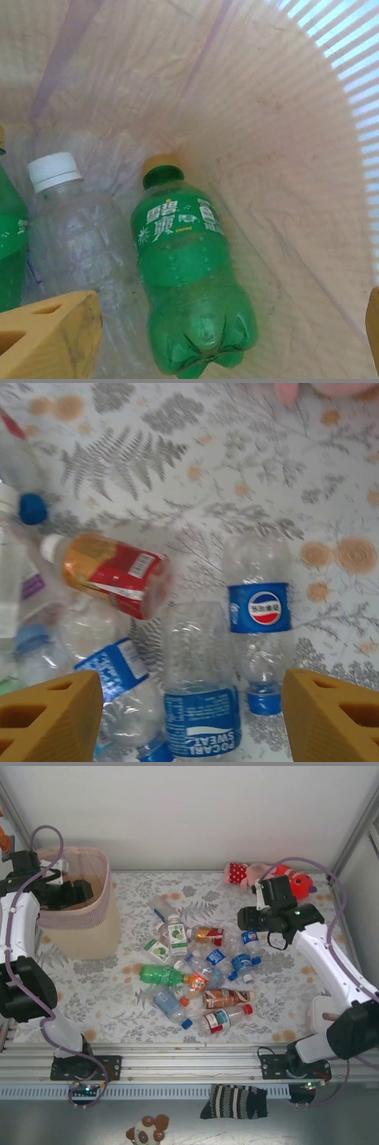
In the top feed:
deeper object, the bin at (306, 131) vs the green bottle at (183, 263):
the green bottle
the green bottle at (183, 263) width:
6 cm
